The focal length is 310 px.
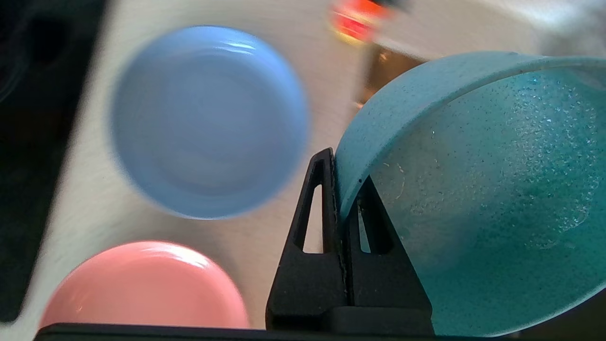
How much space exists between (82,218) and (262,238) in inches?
7.55

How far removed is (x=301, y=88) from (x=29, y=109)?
0.945ft

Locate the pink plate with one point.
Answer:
[142, 286]

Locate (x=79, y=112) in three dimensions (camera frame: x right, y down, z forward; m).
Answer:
(-0.239, -0.066, 0.325)

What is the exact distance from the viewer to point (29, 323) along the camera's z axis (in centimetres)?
31.7

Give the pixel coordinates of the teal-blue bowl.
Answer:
[478,189]

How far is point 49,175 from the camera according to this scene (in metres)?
0.319

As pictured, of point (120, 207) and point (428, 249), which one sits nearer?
point (428, 249)

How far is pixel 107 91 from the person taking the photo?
33.0 cm

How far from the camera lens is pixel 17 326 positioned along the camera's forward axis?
0.316 m

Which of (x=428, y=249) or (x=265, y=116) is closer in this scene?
(x=428, y=249)

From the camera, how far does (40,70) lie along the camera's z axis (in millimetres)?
320

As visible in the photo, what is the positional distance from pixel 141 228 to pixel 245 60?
216 millimetres

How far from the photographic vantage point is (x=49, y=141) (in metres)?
0.319

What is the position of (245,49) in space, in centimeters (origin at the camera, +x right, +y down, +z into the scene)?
(-6.6, -14.0, 34.4)

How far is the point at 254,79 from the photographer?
34.9 cm

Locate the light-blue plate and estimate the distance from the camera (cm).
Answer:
(208, 121), 34.4 cm

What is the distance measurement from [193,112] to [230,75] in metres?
0.059

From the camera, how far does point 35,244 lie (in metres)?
0.315

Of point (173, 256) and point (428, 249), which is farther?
point (173, 256)
